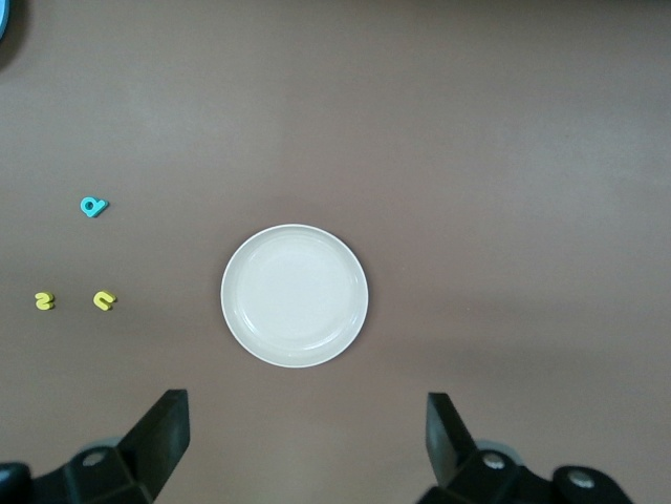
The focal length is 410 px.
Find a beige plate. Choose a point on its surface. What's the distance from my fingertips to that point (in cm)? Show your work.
Where the fingertips would meet: pixel (311, 401), depth ≈ 16.4 cm
Beige plate: pixel (294, 295), depth ≈ 56.4 cm
Ahead = object depth - fingertip depth = 56.4 - 16.4 = 40.0 cm
Right of the fingertips ≈ -5.0 cm
Down from the fingertips ≈ -0.2 cm
Total distance = sqrt(ahead^2 + right^2 + down^2) = sqrt(40.0^2 + (-5.0)^2 + (-0.2)^2) = 40.3 cm
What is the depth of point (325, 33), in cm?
52.1
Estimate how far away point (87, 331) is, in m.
0.583
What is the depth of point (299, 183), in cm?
54.8
